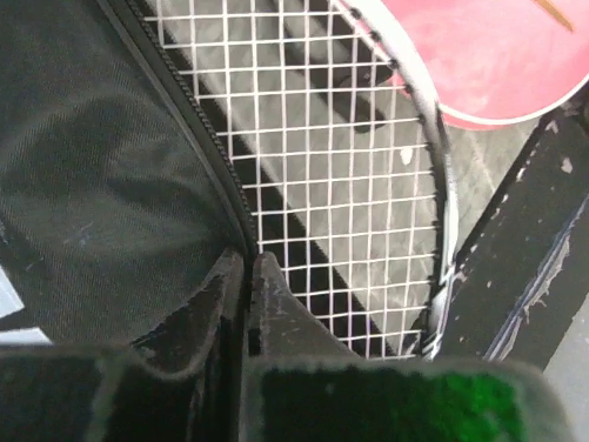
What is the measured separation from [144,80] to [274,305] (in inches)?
5.29

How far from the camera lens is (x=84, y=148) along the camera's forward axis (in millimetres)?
204

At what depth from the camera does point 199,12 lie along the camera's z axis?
242 mm

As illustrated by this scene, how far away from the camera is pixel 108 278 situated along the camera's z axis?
221mm

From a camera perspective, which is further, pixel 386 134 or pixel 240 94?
pixel 386 134

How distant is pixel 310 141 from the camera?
0.278 metres

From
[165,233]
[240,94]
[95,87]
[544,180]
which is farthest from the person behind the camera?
[544,180]

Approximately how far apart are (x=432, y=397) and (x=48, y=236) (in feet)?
0.697

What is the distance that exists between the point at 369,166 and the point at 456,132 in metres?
0.066

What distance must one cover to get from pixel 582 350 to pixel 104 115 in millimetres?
380

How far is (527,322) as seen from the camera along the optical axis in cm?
36.5

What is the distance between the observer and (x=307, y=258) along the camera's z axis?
28.9 cm

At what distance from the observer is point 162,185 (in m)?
0.211

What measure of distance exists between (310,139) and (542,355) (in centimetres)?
24.3

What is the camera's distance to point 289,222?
0.922 ft

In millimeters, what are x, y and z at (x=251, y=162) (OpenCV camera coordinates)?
(-23, -31, 267)

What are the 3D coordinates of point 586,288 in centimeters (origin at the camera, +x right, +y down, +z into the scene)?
(21.5, 5.0, 38.5)

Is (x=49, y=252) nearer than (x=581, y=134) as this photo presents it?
Yes

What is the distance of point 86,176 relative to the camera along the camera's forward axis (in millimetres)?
207

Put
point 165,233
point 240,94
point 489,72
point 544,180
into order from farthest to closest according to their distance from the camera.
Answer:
point 544,180, point 489,72, point 240,94, point 165,233

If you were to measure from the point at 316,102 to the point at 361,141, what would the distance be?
0.118 ft

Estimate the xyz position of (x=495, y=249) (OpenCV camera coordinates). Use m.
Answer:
(0.135, 0.019, 0.347)

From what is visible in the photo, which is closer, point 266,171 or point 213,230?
point 213,230
